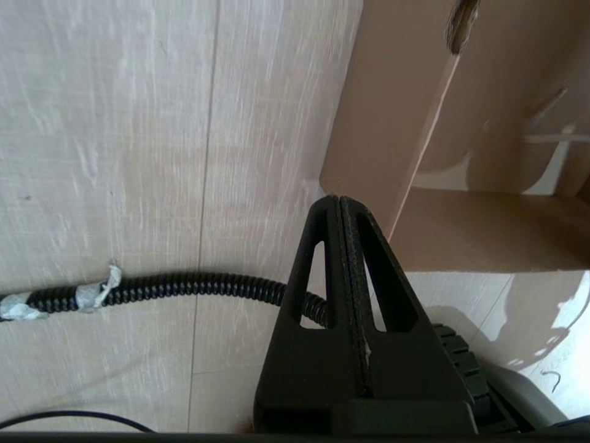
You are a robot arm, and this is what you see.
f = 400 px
Pixel (355, 185) appears at a camera distance of 27 centimeters.
Looking through the camera, pixel (53, 401) is about 41 centimeters away.
The range from the camera to pixel (204, 255) is 36 centimeters.
The distance from the camera to pixel (304, 149) comes out to 33 centimeters.
